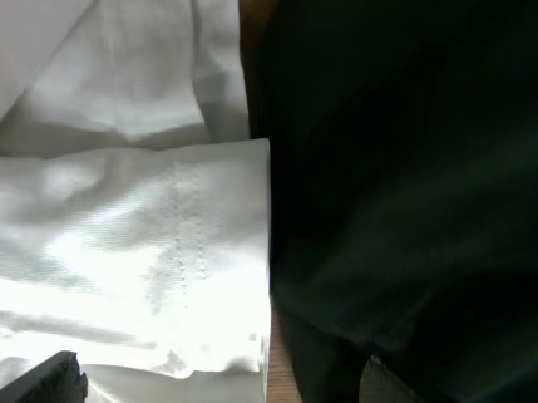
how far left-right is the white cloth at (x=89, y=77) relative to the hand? Left: 3.8 centimeters
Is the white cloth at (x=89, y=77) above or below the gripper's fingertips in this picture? Above
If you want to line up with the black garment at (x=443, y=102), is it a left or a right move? Right
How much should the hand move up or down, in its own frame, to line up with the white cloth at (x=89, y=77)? Up: 6.1 centimeters
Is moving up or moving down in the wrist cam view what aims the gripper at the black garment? Up
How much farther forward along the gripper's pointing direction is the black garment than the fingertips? Around 3.1 centimeters
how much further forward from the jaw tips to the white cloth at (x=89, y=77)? Around 5.1 centimeters
